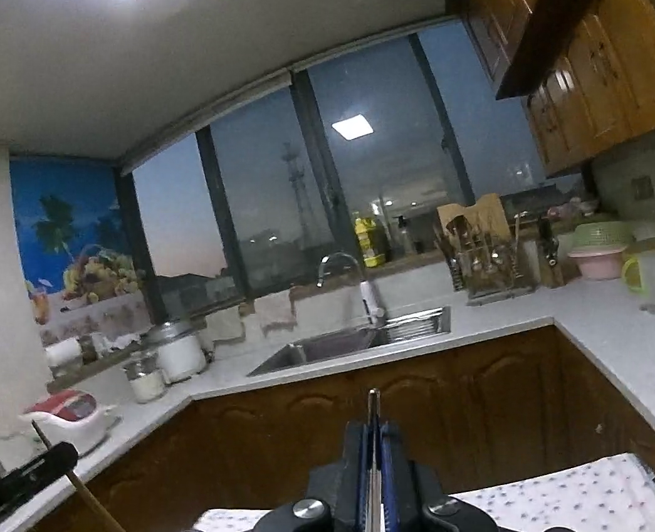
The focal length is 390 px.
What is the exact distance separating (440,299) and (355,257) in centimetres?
50.3

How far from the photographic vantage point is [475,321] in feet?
4.182

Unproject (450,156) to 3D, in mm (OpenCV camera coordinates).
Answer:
(595, -566, 1818)

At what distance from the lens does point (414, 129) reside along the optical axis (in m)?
1.870

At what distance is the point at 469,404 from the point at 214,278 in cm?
163.0

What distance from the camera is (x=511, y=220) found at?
1706mm

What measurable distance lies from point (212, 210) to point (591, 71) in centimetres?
200.7

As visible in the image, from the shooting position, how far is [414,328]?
145.1 cm

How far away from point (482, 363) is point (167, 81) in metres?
1.963

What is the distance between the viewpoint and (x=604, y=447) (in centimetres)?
66.6

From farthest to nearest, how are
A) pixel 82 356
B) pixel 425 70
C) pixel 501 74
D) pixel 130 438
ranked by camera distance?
pixel 425 70, pixel 82 356, pixel 501 74, pixel 130 438

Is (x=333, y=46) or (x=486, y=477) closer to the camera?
(x=486, y=477)

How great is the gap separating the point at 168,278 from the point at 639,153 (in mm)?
2579

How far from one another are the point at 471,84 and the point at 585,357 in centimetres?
150.6

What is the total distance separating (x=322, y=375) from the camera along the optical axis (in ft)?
4.294

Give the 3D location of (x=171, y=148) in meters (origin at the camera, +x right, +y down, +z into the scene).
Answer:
(-1.016, -0.789, 2.300)

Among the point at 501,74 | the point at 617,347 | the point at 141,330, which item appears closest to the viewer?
the point at 617,347

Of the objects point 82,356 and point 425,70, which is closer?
point 82,356

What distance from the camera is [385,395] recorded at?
1.254m

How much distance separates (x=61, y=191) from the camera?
1.865 meters

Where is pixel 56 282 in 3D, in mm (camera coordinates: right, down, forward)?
(-1453, 18, 1699)

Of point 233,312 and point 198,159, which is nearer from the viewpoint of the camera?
point 233,312

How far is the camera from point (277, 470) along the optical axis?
1.425m
